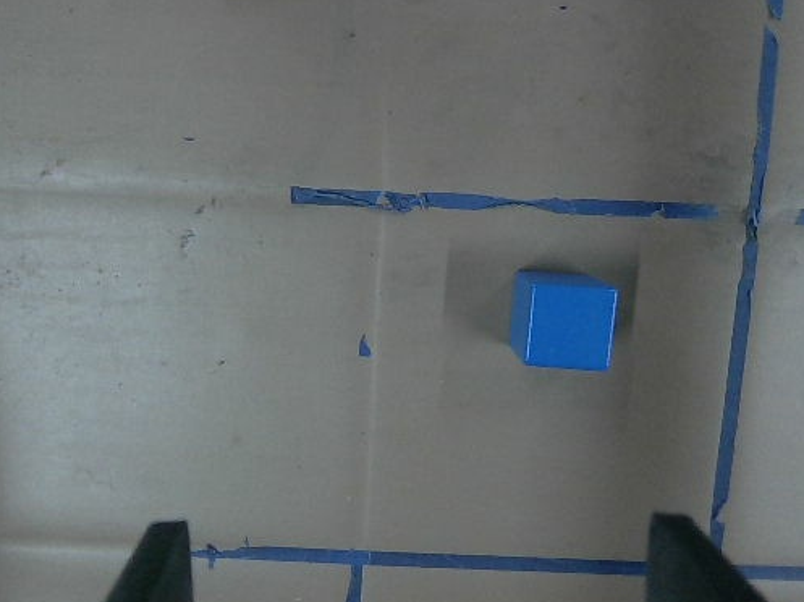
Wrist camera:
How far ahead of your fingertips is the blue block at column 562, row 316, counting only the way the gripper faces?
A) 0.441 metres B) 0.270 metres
B) 0.270 metres

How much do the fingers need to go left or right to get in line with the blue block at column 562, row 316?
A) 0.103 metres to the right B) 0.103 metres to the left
A) 0.103 metres to the right

